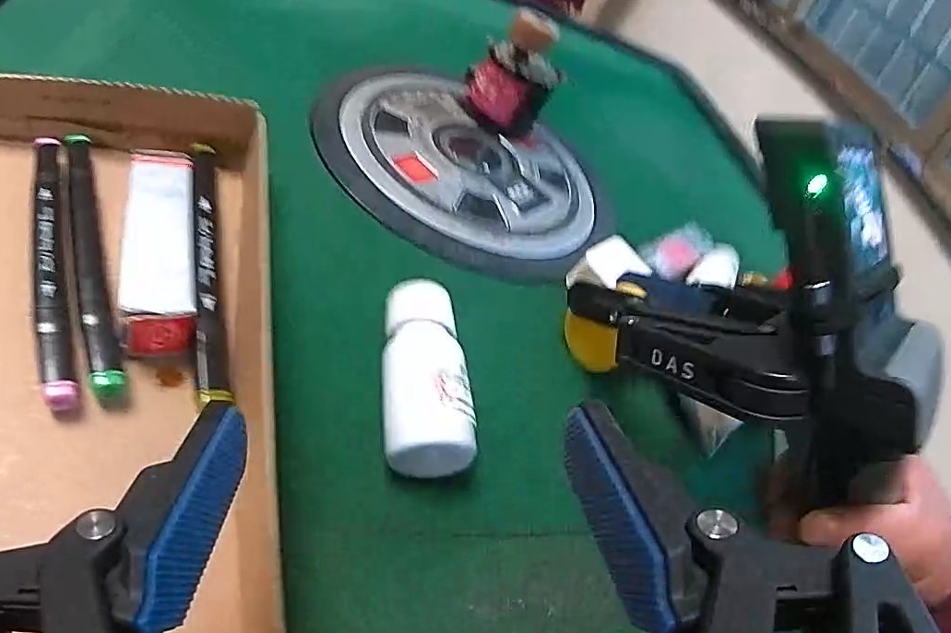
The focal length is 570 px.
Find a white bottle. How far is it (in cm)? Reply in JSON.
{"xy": [426, 386], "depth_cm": 20.5}
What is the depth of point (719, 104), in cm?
148.5
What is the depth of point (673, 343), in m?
0.184
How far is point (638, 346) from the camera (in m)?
0.197
